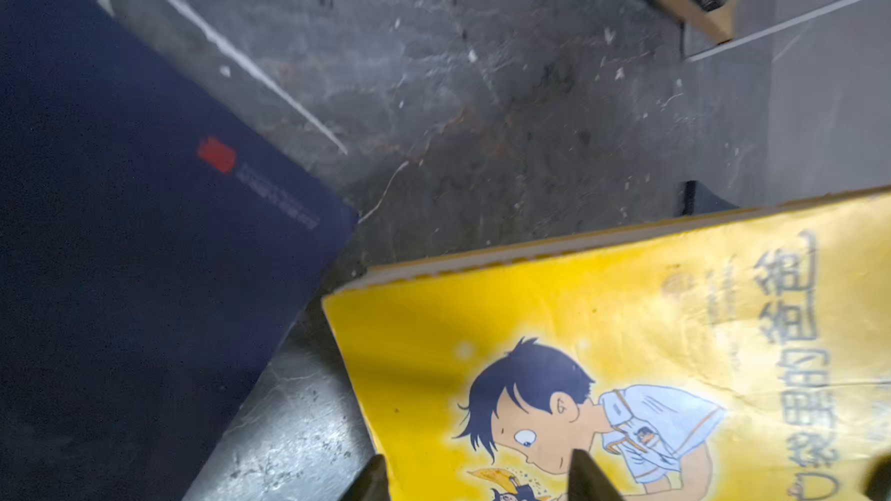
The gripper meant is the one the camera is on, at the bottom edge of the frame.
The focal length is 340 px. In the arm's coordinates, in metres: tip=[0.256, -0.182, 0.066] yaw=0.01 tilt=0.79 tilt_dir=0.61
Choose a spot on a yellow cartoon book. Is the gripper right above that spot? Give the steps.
Yellow cartoon book: pixel (738, 351)
Going straight down, the gripper lands at: (430, 445)
Error right in the picture ≈ 0.071 m
Error up in the picture ≈ 0.030 m
Picture right, in the arm's axes = (cos(yaw), sin(yaw)) = (cos(0.01), sin(0.01)) = (1.000, 0.010)
Picture up, in the arm's axes = (-sin(yaw), cos(yaw)) = (-0.010, 1.000)
Move = error right · picture right + error up · picture up = 0.071 · (1.000, 0.010) + 0.030 · (-0.010, 1.000) = (0.071, 0.031) m
New position = tip + move = (0.256, -0.182) + (0.071, 0.031) = (0.327, -0.151) m
Distance to move = √(0.071² + 0.031²) = 0.077 m
Lined up (within 0.02 m)? 0.077 ≥ 0.02, so no
